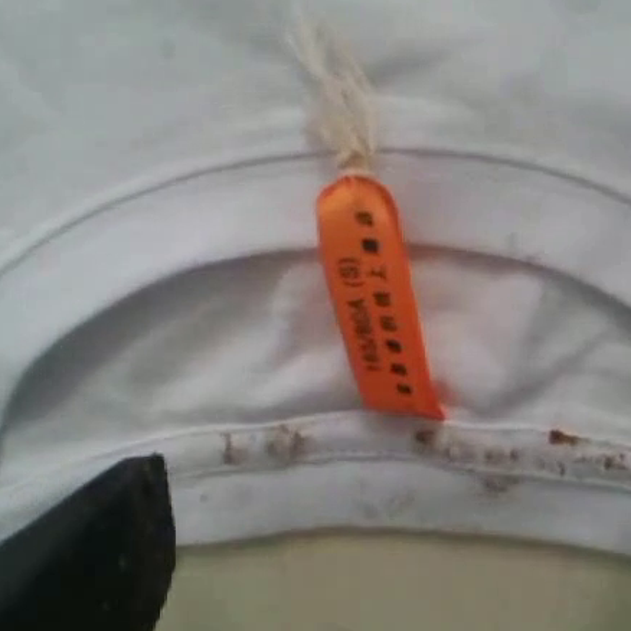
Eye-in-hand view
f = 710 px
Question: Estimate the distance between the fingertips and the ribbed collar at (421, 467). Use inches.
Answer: 0.8

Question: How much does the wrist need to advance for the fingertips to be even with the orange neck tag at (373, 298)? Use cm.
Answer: 1.1

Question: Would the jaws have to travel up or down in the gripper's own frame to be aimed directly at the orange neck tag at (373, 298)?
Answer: up

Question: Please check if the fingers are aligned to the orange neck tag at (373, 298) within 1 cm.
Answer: No

